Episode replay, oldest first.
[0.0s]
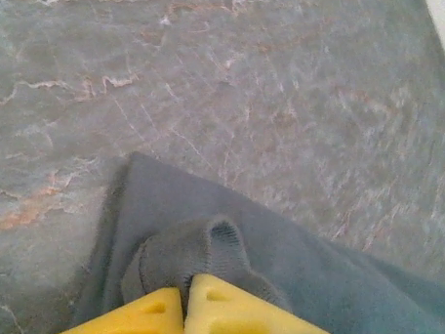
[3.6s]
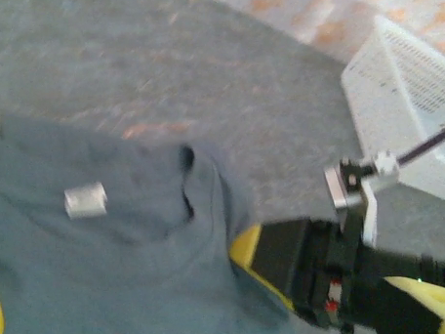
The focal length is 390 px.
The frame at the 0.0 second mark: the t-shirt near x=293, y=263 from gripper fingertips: 9.4 centimeters.
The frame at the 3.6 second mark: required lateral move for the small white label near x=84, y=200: Left.
